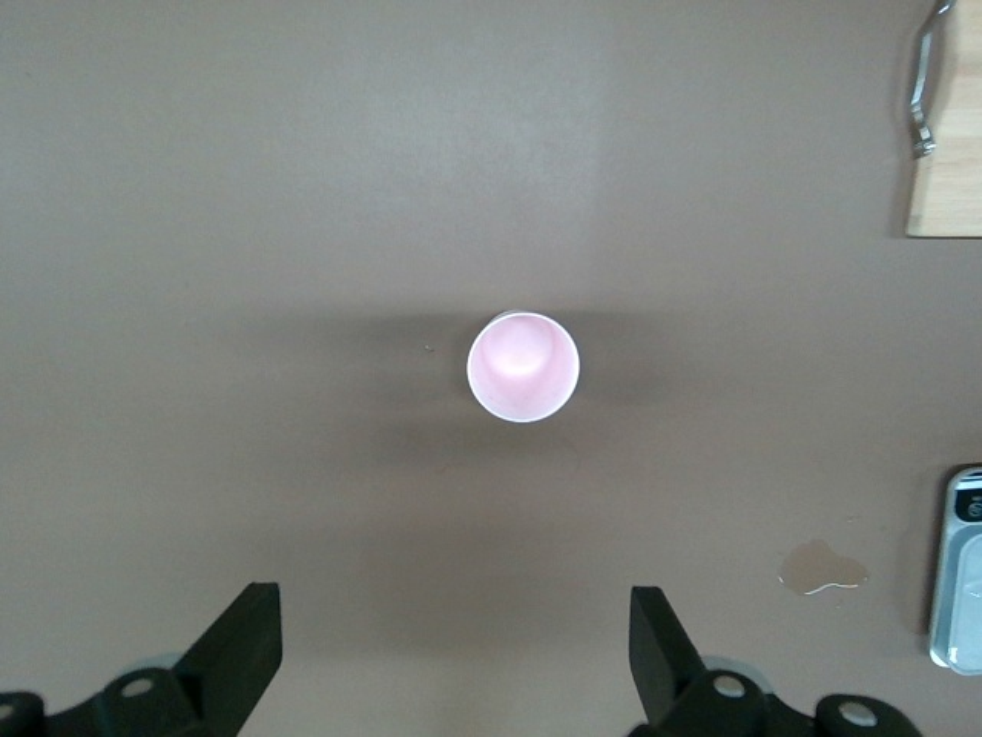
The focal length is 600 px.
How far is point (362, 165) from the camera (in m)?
0.442
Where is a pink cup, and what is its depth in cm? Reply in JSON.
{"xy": [523, 361], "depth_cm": 48.0}
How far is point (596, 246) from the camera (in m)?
0.464
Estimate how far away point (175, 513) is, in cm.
50.9
